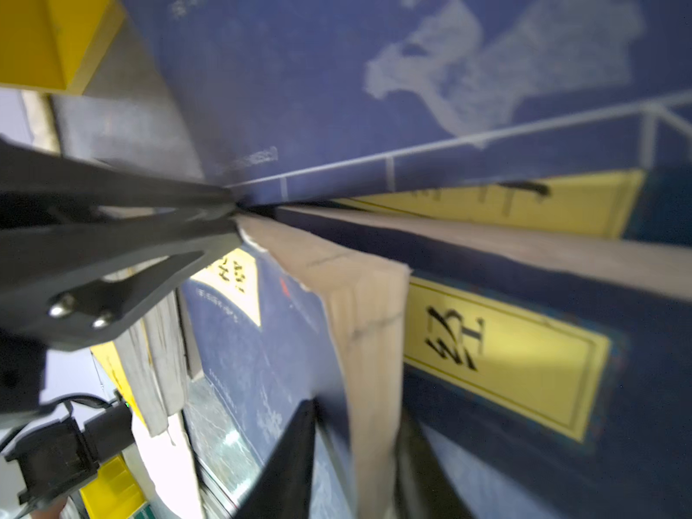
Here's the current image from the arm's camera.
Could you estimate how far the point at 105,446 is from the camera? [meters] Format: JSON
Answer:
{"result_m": 0.41}
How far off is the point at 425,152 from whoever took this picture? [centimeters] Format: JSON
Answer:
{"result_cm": 7}
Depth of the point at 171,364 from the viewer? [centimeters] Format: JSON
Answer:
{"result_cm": 21}
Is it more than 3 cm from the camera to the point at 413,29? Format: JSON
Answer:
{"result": true}
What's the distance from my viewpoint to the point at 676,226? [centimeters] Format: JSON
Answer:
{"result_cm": 5}
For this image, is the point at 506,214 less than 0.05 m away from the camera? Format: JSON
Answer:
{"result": false}
